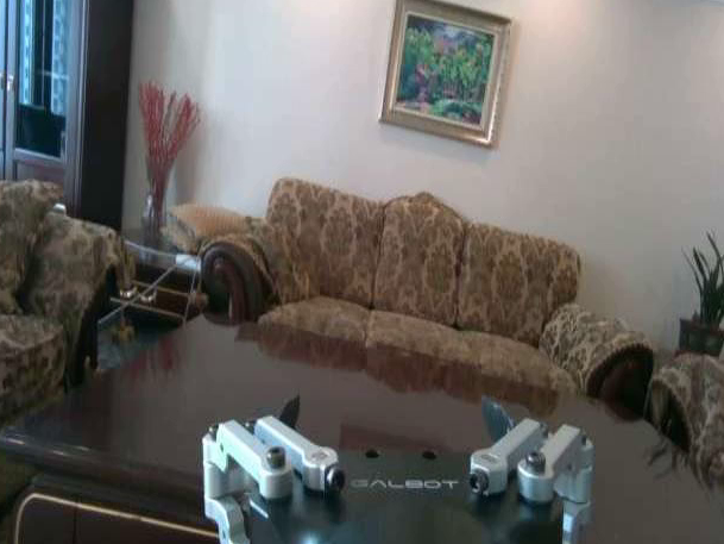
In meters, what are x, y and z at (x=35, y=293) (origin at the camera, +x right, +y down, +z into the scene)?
(-1.141, 0.056, 1.367)

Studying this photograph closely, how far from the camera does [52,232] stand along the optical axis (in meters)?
1.432

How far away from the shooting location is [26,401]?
3.924 feet

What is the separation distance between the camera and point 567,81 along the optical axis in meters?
2.674

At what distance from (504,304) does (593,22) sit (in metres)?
1.615

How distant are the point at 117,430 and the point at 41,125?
8.264 ft

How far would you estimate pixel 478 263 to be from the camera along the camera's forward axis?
247.8 cm

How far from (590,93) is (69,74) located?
3402mm

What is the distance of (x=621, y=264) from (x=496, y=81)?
4.419 feet

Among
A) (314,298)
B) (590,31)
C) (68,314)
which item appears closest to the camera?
(68,314)

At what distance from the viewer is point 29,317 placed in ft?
4.313

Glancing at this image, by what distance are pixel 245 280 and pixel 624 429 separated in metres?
1.670

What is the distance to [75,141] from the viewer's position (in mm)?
2456

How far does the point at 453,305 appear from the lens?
2.477 metres

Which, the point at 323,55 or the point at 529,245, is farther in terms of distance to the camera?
the point at 323,55

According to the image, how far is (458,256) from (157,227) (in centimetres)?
204.9

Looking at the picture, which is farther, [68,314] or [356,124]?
[356,124]

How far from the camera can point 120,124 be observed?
2773 millimetres

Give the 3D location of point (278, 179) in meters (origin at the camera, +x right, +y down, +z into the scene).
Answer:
(-0.608, -0.508, 2.834)

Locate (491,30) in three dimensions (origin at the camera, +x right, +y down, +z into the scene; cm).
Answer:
(89.0, -124.8, 264.6)

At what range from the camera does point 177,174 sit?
113.07 inches

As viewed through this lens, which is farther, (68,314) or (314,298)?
(314,298)

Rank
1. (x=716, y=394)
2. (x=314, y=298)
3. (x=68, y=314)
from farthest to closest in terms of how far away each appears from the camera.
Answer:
(x=314, y=298) → (x=716, y=394) → (x=68, y=314)
